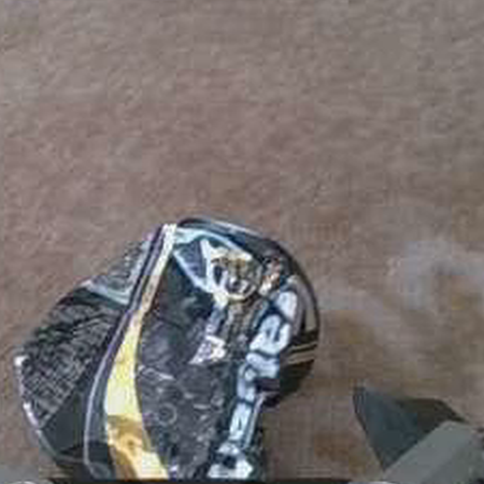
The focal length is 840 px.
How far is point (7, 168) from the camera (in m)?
0.41
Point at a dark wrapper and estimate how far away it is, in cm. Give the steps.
Pixel: (175, 343)
Edges: (18, 348), (315, 348)
Size in the image = 315 - 18 = 297 px
Actual size ≈ 9.5 cm
Distance = focal length · actual size / size in the image = 840 · 9.5 / 297 = 26.9 cm
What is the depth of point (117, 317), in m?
0.27
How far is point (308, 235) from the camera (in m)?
0.33
